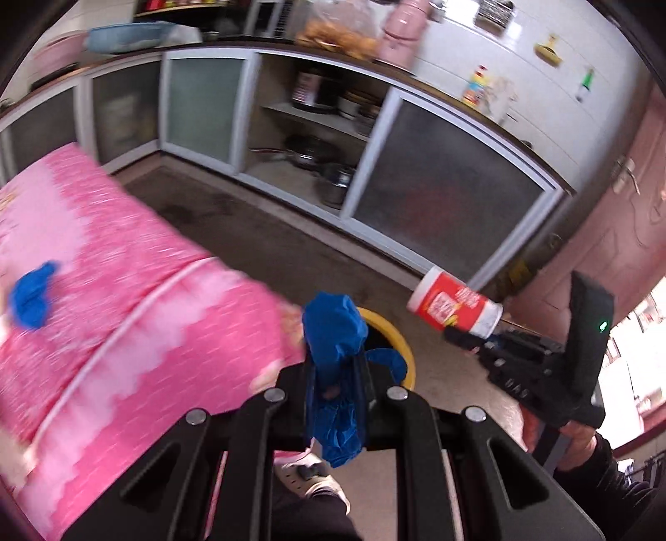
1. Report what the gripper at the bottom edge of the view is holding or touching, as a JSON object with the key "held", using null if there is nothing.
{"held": "blue crumpled cloth-like or plastic item"}
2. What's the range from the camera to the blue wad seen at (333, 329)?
11.2 cm
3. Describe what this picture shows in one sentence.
In a kitchen with curved low cabinets, a black gripper holds a crumpled blue item above a yellow-rimmed bin, beside a pink-covered surface, while a second, hand-held gripper on the right holds a red and white cup.
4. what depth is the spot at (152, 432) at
11.9 cm
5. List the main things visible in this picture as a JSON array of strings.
["pink tablecloth", "blue crumpled items", "red and white cup", "yellow-rimmed bin", "cabinets with sliding doors", "pots and pans", "countertop", "pink door", "black grippers", "person's hand", "shoe"]
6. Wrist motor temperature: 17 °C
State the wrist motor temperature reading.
17 °C
